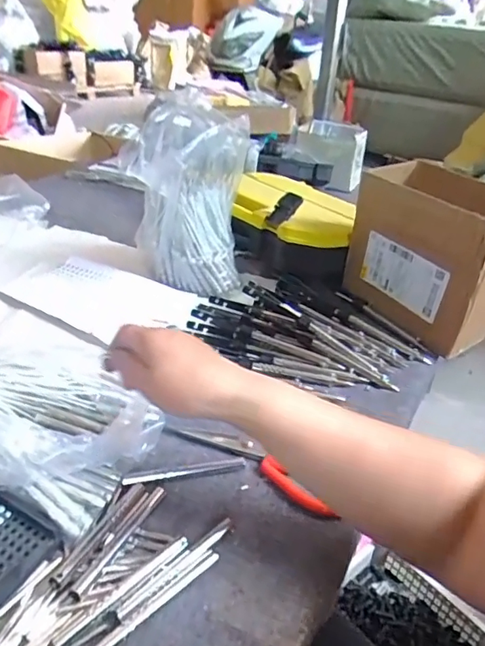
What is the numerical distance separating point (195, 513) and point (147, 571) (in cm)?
6.8

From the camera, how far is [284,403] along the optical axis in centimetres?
36.8

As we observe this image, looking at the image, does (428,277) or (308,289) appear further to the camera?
(308,289)

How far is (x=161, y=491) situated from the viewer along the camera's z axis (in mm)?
442

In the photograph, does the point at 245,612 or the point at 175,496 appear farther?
the point at 175,496

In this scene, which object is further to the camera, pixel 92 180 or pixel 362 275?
pixel 92 180

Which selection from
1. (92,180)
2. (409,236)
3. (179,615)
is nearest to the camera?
(179,615)

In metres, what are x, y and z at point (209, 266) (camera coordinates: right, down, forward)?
(-0.047, -0.080, 0.719)

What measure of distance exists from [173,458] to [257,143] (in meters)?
0.78

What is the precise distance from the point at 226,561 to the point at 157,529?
0.209 feet

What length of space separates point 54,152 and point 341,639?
191.9cm

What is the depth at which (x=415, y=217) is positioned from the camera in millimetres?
602

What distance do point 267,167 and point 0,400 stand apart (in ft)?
2.59

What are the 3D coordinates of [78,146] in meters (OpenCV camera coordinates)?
(-0.638, -0.686, 1.978)

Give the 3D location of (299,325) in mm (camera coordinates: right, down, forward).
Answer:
(70, 4, 629)

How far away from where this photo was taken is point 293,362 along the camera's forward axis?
1.974 feet

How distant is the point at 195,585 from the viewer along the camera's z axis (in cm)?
37.9

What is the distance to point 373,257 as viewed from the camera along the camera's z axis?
0.71 m

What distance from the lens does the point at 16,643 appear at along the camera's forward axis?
338 mm

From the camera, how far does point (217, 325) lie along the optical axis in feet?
2.10

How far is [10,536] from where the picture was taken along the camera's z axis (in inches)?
15.35

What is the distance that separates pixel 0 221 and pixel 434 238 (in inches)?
29.20

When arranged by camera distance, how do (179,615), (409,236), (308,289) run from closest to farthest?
(179,615)
(409,236)
(308,289)
